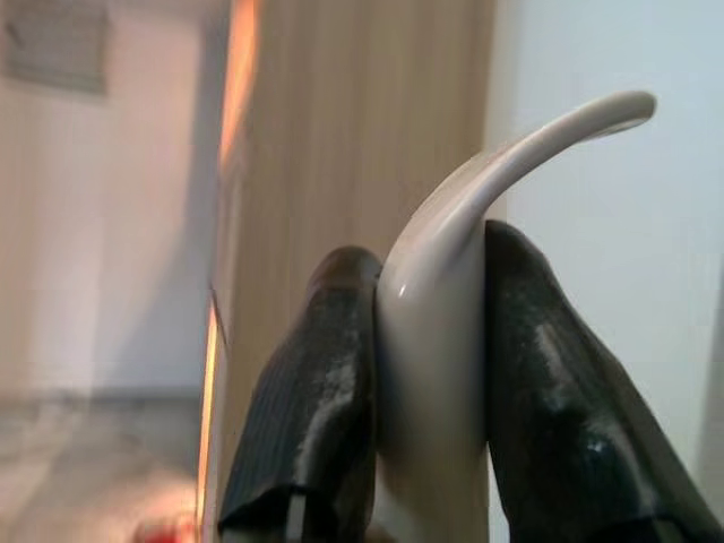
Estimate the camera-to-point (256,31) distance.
roughly 29.5 in
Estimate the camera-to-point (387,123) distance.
roughly 32.3 in
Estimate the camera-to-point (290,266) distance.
roughly 30.0 in
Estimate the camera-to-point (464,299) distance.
roughly 2.8 in
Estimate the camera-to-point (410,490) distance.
roughly 3.0 in
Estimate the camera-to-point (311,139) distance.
roughly 30.8 in
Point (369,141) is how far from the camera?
roughly 31.9 in
